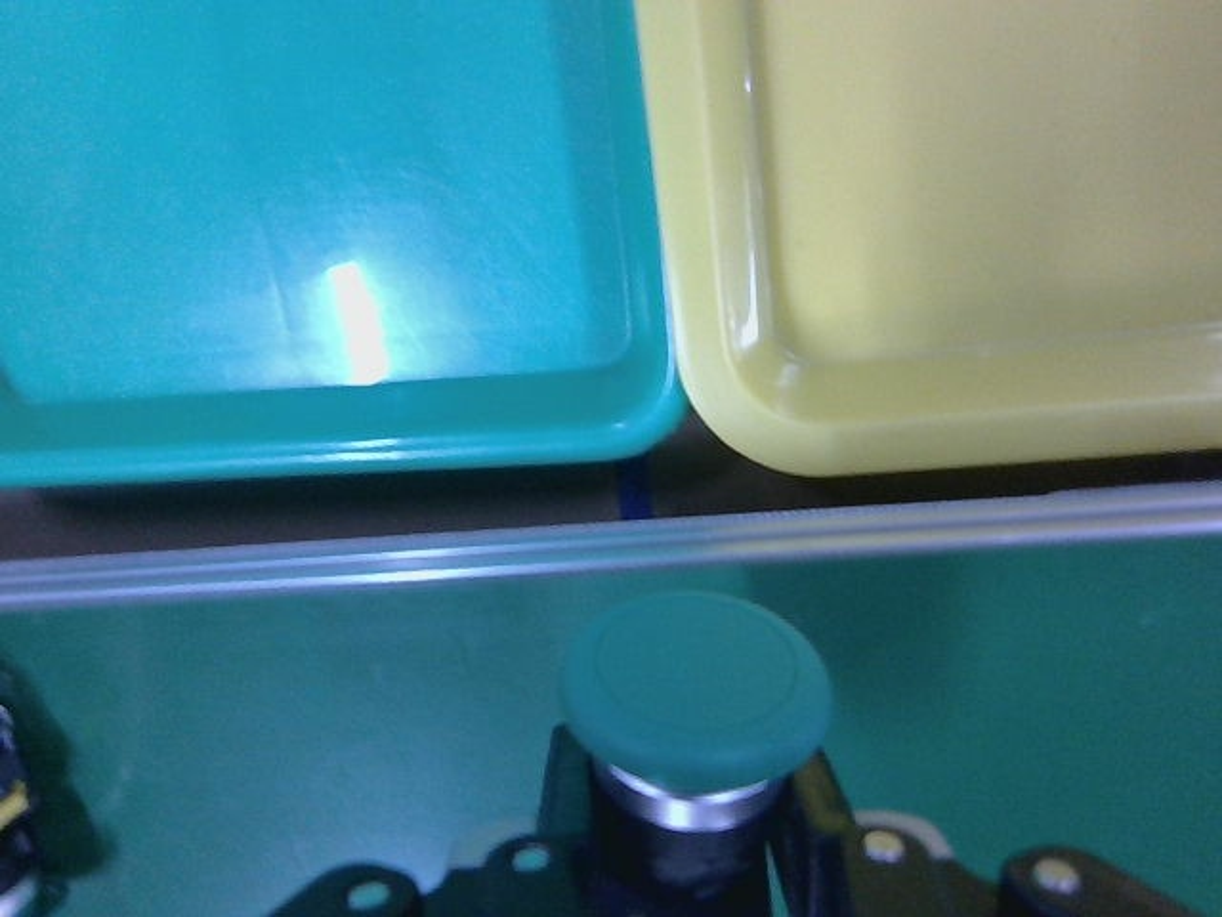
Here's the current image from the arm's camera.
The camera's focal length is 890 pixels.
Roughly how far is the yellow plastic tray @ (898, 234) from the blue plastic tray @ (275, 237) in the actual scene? The distance is about 6.9 inches.
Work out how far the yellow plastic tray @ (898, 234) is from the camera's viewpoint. Somewhere near 9.2 inches.
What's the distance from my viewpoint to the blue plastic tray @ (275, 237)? 10.2 inches, roughly.
